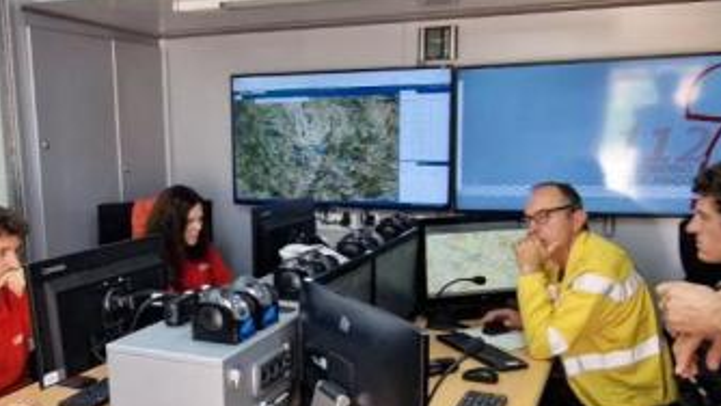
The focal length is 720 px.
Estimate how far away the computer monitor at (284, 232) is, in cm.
307.3
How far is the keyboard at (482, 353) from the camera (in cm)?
251.2
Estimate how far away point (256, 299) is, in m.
1.694
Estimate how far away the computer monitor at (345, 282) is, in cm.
214.1
